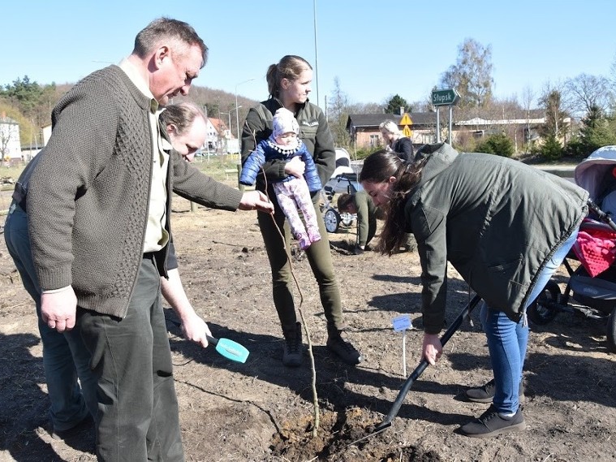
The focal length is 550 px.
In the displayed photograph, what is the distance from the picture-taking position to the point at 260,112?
3610mm

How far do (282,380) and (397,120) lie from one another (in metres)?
55.8

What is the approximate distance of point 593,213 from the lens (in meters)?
4.40

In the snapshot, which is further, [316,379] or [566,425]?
[316,379]

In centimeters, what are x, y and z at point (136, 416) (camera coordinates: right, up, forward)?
(-64, -70, 204)

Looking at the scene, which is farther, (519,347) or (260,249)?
(260,249)

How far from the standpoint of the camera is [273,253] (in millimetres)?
3739

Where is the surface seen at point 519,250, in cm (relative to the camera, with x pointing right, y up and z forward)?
(100, -9, 261)

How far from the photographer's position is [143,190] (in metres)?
1.89

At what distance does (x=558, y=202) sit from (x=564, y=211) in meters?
0.05

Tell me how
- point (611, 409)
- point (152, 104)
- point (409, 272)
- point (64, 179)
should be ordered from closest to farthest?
point (64, 179), point (152, 104), point (611, 409), point (409, 272)

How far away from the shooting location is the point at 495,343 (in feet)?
9.33

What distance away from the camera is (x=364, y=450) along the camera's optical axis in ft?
9.56

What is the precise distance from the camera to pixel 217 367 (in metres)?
3.94

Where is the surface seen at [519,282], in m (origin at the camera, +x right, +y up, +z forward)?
(1.00, -0.24, 2.61)

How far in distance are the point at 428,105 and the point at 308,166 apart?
151 feet

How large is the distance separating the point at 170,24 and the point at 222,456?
2129 mm

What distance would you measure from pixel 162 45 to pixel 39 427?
7.84 ft

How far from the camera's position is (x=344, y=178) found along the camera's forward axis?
38.2ft

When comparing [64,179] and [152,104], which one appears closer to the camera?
[64,179]

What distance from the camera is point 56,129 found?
1.69m

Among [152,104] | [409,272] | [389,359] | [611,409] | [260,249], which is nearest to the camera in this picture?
[152,104]

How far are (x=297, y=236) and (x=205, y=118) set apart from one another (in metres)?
1.03
